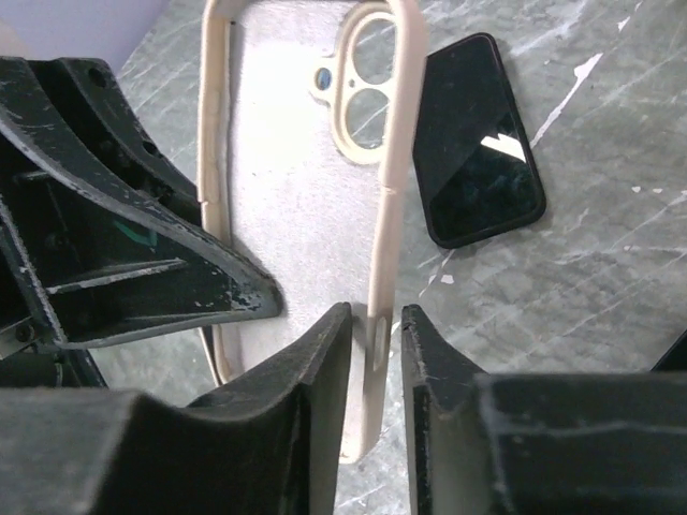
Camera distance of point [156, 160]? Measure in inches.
It's roughly 7.4 in from the lens.
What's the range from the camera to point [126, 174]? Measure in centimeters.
The depth is 18.3 cm.
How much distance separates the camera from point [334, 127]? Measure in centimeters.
Depth: 13.9 cm.
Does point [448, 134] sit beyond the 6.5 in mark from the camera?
yes
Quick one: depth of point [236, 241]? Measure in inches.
Close to 6.9 in.
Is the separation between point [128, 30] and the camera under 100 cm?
yes
